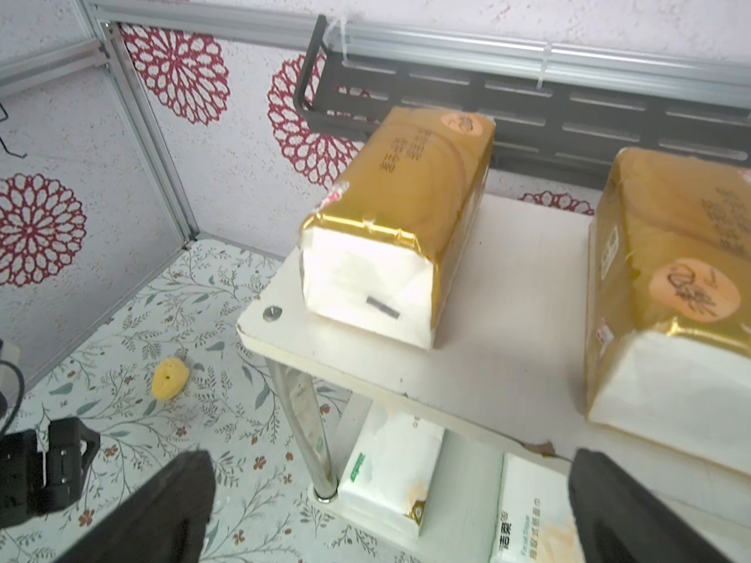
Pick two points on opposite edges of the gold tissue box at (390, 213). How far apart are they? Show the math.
Physical size ≈ 15.0 cm
Opposite edges: (354, 325), (424, 109)
Size in the image = √((424 - 354)² + (325 - 109)²) = 227 px
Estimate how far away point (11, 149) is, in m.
0.575
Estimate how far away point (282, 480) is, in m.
0.512
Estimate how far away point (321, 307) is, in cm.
23.8
